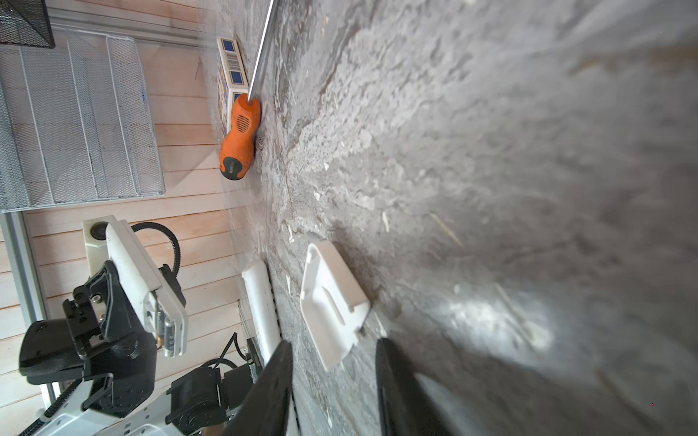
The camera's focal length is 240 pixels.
**Question:** Determine the left-right offset of the screwdriver from the fingertips. (Unit: centimeters) Positive means right.
**Answer:** -8.7

**Question:** What is the forward (approach-axis) distance from the jaw tips to the screwdriver? (Unit: centimeters)
**Answer:** 16.6

**Question:** Seen from my wrist camera, is the screwdriver above or below my line, and how far? (Unit: centimeters) Count up as positive.
**Answer:** 3.0

